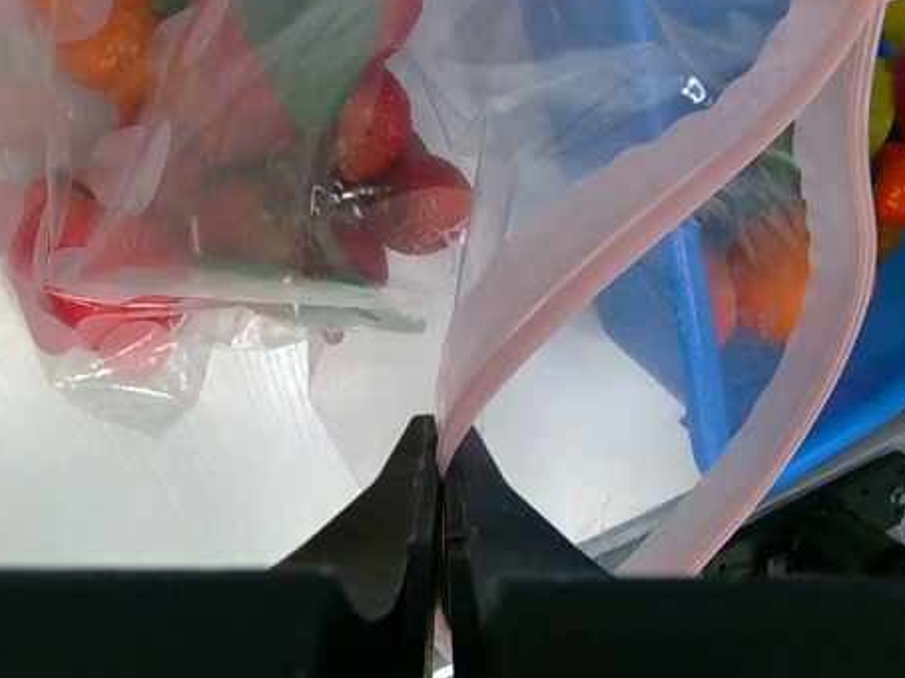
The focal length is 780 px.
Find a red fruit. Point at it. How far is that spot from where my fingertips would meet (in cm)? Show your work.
Where the fingertips would meet: at (447, 435), depth ≈ 14.9 cm
Red fruit: at (371, 118), depth ≈ 25.5 cm
Forward = object depth − fingertip depth = 25.5 − 14.9 = 10.6 cm
Right of the fingertips ≈ -2.6 cm
Down from the fingertips ≈ -9.0 cm
Total distance = √(forward² + right² + down²) = √(10.6² + (-2.6)² + (-9.0)²) = 14.1 cm
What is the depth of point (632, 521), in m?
0.515
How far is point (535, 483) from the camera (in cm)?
46.7
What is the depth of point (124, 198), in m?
0.262
